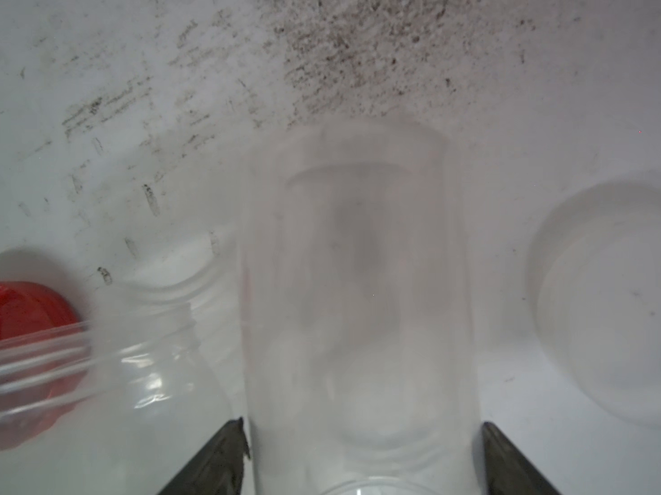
For a straight-on approach to the red lid seen at 3,313, shift the end effector 156 mm to the left and 12 mm up.
